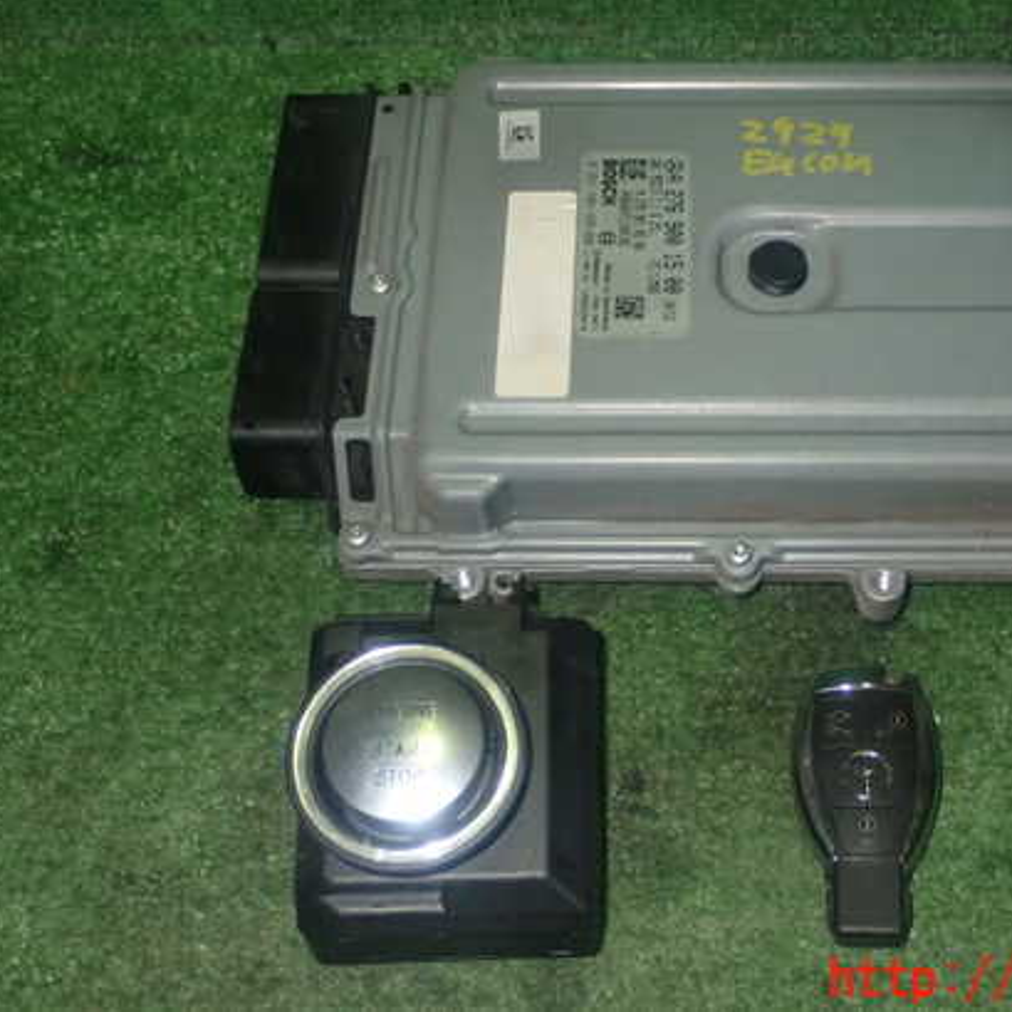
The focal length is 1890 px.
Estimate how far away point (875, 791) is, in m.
0.526
